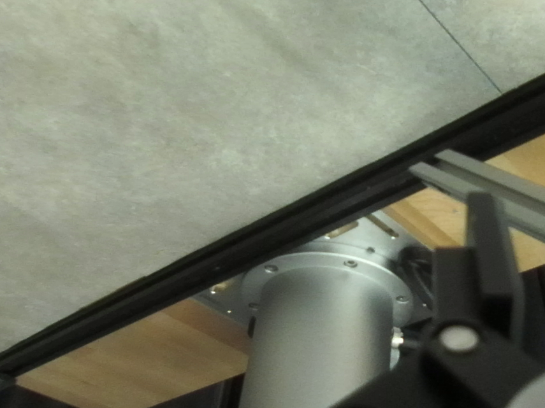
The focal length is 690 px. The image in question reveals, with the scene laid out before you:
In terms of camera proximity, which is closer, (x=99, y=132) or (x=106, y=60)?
(x=106, y=60)

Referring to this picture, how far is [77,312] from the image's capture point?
1.913ft

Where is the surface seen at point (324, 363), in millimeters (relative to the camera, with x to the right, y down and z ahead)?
(33, 99, 426)

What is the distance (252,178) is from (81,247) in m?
0.156

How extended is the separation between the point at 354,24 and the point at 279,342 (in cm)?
21.3

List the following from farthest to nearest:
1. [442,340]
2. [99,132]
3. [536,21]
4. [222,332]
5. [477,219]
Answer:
[222,332] > [99,132] > [536,21] > [477,219] > [442,340]

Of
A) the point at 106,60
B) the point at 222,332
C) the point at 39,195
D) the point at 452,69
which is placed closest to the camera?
the point at 452,69

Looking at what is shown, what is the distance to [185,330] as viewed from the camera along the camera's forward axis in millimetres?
581

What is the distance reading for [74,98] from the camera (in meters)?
0.394

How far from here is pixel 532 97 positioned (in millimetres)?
325

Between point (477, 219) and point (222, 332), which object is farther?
point (222, 332)

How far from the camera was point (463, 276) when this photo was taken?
0.415 ft

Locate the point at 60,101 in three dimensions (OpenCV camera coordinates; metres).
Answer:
(-0.112, -0.055, 0.398)

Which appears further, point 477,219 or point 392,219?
point 392,219

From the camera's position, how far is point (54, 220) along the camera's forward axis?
1.599 ft

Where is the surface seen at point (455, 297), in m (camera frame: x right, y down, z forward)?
(0.033, 0.017, 0.122)

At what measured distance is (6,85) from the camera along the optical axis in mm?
396

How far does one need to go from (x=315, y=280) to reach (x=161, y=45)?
0.188 metres

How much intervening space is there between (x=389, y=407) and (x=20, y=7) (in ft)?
1.010

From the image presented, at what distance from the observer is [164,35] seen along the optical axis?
34.9cm

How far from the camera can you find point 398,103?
35.3cm

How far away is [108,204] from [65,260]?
0.083 metres
